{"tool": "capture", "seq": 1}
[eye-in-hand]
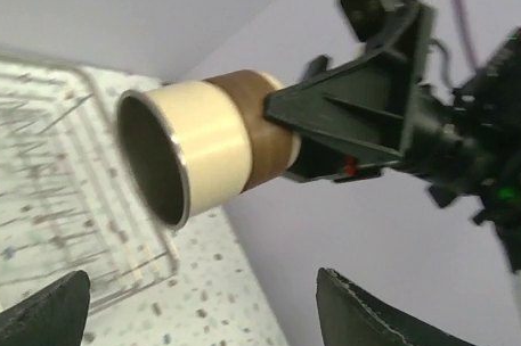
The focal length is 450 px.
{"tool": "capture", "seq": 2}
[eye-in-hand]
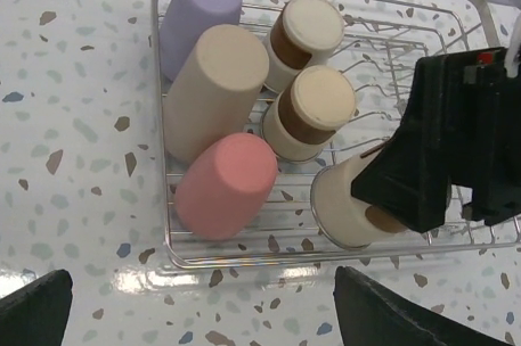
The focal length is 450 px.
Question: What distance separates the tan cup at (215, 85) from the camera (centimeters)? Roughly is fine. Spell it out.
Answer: thirty-four centimetres

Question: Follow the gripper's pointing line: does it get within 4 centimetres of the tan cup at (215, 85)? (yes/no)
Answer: no

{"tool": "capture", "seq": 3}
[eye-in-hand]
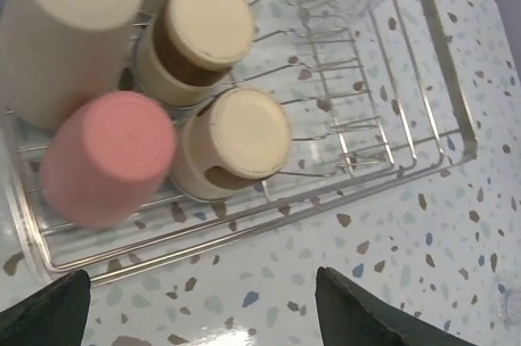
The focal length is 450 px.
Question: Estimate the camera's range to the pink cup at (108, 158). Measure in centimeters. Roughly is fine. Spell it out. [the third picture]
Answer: twenty-three centimetres

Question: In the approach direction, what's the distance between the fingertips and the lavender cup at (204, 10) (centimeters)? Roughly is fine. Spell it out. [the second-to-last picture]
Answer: twenty-nine centimetres

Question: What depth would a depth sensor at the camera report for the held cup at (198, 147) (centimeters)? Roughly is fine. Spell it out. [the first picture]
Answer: twenty-two centimetres

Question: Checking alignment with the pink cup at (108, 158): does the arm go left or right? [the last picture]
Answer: left

